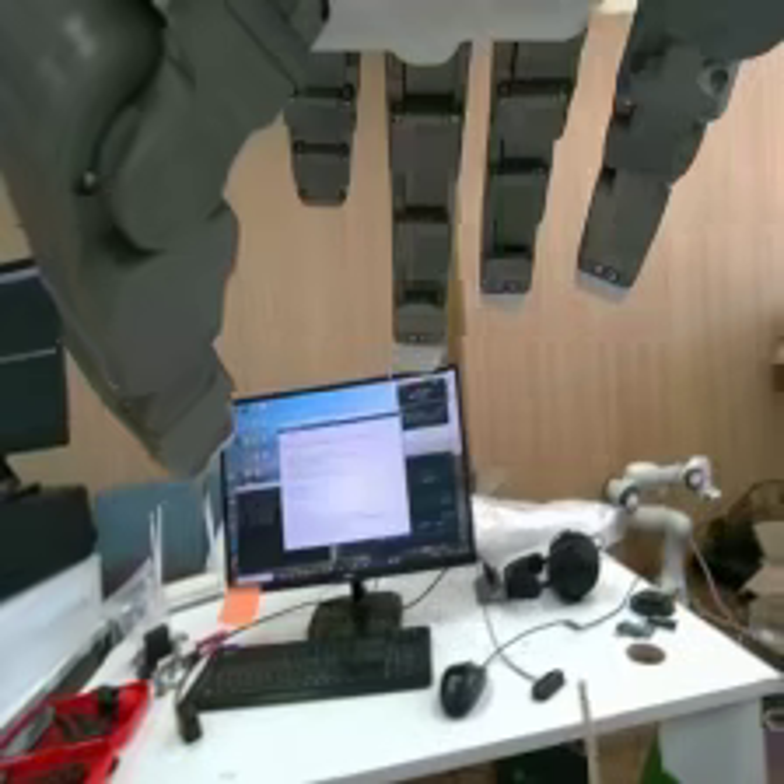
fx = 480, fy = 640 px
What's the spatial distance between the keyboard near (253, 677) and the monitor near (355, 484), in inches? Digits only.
13.6
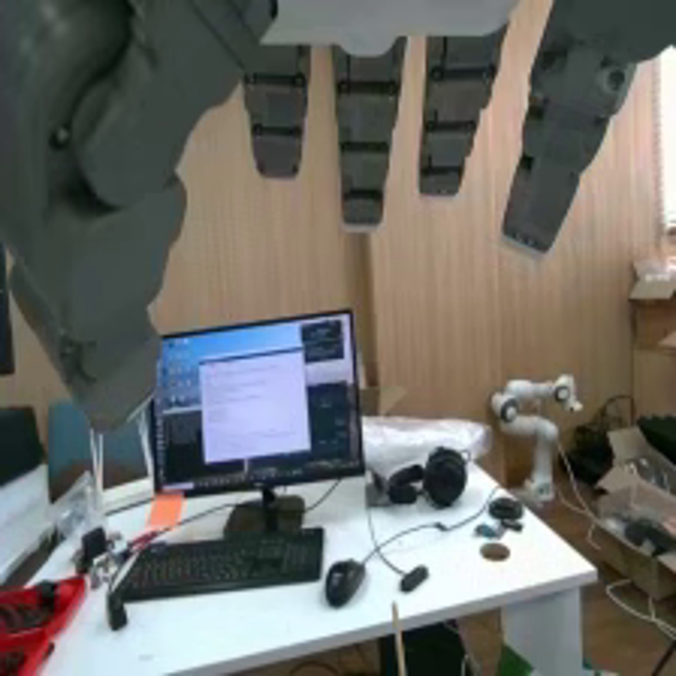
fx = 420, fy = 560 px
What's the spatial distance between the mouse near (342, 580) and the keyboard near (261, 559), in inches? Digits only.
8.7
